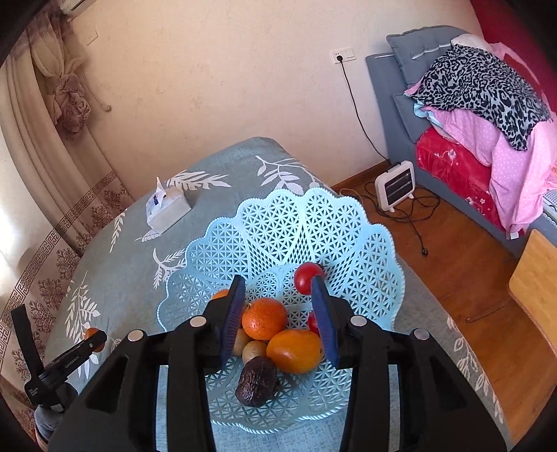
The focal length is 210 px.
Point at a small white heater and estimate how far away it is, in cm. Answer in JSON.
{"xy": [395, 185], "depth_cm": 110.0}
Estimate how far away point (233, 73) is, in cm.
90.4
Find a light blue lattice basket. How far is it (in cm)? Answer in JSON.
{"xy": [277, 233], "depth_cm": 23.2}
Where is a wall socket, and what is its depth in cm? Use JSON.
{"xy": [347, 54], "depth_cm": 94.2}
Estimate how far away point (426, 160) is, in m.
0.991
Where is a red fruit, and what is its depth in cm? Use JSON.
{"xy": [306, 270], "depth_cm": 17.6}
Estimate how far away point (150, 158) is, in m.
1.023
